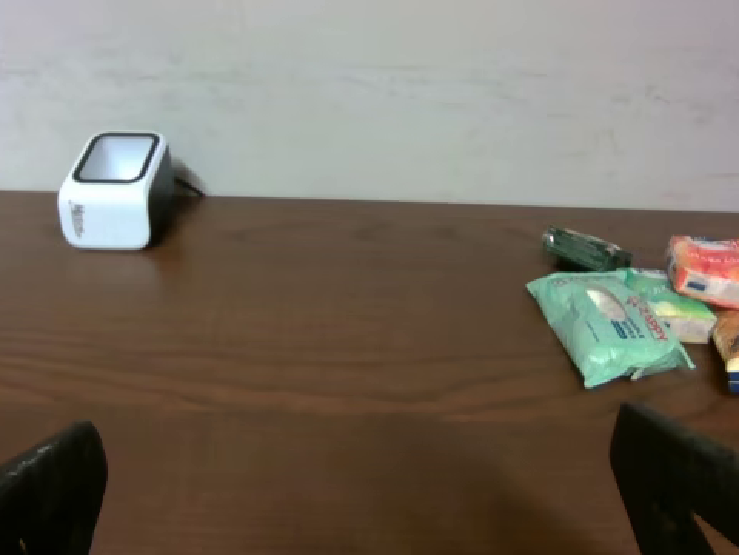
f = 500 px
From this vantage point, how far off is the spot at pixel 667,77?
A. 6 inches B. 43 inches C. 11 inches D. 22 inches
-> D
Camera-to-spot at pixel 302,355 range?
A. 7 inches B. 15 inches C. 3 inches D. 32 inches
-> B
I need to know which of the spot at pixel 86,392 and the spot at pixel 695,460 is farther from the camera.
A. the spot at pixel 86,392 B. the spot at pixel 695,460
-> A
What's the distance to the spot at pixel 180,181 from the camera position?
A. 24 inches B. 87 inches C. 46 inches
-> A
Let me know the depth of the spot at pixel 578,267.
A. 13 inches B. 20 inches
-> B
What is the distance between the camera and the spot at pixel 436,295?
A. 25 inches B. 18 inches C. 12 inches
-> B
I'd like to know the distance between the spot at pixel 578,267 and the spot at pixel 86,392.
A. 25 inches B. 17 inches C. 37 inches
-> B
